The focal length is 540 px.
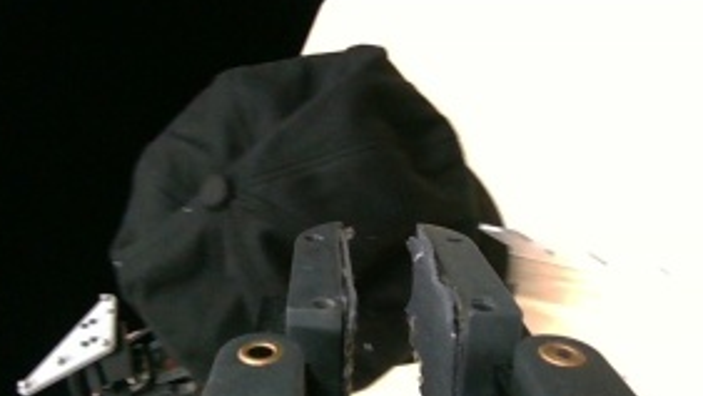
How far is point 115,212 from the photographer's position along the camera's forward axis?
124.4 cm

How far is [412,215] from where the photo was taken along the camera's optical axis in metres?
0.30

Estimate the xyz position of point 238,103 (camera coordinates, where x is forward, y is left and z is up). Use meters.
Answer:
(0.337, 0.070, 0.058)

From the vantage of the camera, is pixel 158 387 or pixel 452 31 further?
pixel 452 31

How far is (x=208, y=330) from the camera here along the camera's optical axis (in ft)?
0.99

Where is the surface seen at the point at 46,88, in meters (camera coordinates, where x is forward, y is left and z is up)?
(1.121, 0.639, 0.229)

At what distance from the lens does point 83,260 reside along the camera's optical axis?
1212 millimetres

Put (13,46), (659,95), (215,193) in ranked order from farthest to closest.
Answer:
(13,46) > (659,95) > (215,193)

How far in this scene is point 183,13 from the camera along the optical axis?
1285 millimetres

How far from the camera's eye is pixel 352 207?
0.946 ft

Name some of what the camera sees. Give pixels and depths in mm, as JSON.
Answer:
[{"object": "cap", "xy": [287, 212], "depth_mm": 283}]

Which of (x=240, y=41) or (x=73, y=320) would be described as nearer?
(x=73, y=320)

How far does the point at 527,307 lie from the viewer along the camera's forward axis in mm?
397

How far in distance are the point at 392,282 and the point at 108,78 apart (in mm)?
1100

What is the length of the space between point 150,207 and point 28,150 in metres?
0.96

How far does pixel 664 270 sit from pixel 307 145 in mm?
241

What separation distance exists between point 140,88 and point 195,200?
1057mm

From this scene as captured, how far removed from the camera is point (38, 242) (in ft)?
3.77
